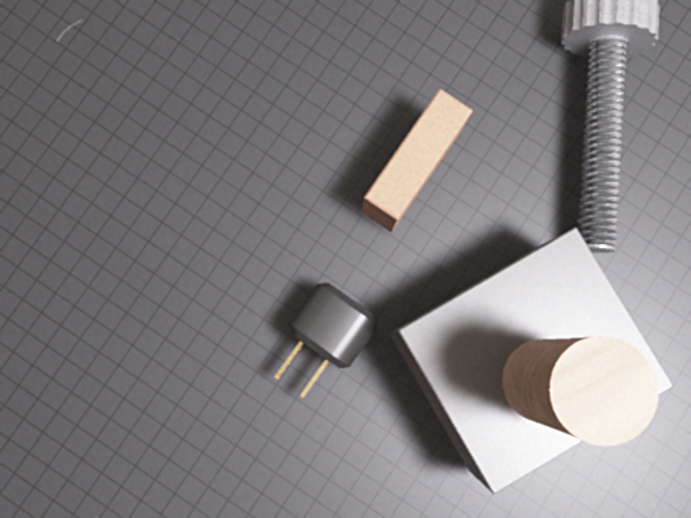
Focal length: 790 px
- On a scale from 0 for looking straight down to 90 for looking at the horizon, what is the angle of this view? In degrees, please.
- 7°
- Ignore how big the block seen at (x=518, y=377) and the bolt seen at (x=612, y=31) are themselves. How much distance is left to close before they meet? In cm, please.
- 0.7 centimetres
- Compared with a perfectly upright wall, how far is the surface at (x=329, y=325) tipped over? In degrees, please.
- 90°
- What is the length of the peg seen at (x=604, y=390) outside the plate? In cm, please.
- 6.4 centimetres
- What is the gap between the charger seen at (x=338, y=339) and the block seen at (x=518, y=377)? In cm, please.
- 0.6 centimetres
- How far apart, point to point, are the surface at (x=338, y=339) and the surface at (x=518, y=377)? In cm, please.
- 7.8 centimetres
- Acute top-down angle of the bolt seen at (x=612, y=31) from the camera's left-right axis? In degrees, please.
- 85°
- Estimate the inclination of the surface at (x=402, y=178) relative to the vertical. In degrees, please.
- 90°
